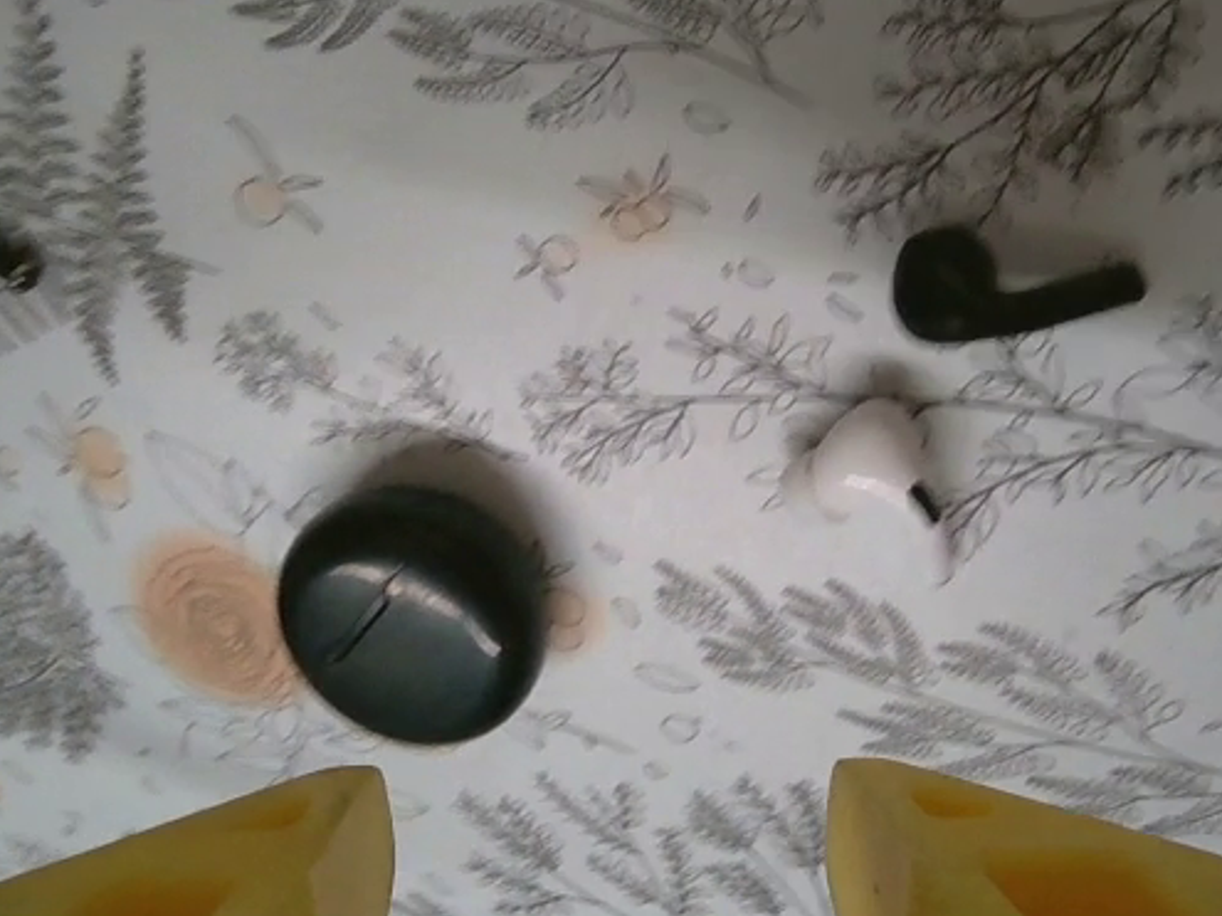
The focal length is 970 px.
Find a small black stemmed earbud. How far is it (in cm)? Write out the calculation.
Pixel: (949, 302)
Endpoints: (894, 285), (1146, 285)
Apparent size = 1146 - 894 = 252 px
Real size: about 3.3 cm
Distance from the camera = focal length * real size / apparent size = 970 * 3.3 / 252 = 12.7 cm
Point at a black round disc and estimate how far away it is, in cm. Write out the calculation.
Pixel: (411, 598)
Endpoints: (280, 616), (544, 616)
Apparent size = 544 - 280 = 264 px
Real size: about 4.7 cm
Distance from the camera = focal length * real size / apparent size = 970 * 4.7 / 264 = 17.3 cm
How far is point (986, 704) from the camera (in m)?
0.162
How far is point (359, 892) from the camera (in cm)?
8.3
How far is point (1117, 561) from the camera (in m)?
0.148
